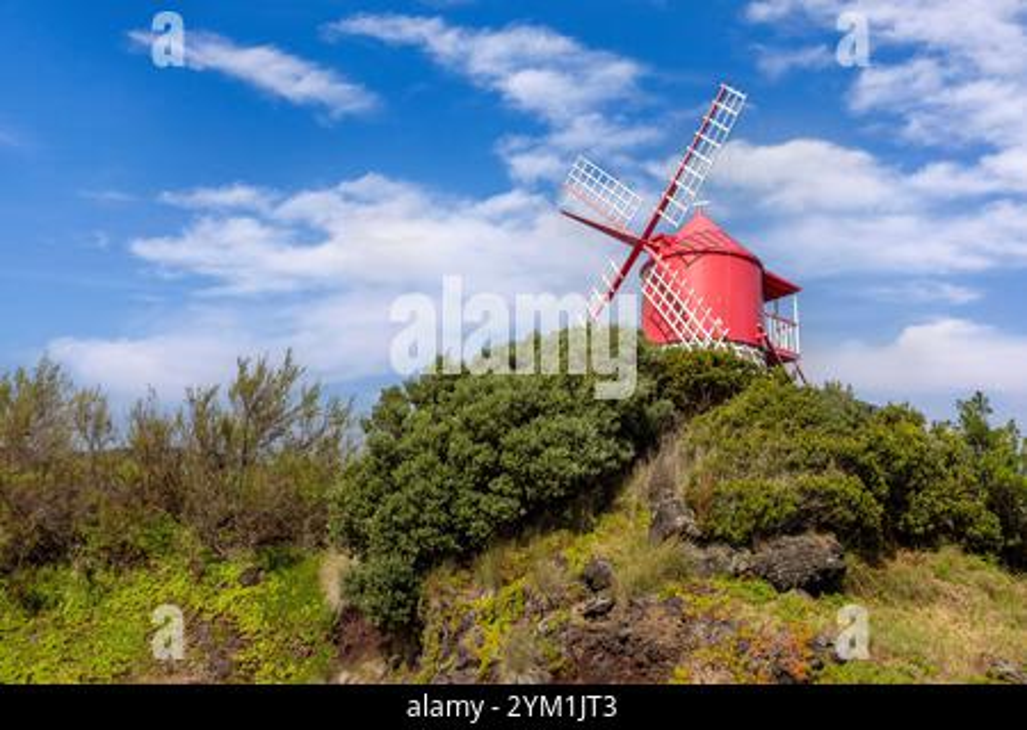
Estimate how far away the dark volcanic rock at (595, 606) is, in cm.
976.6
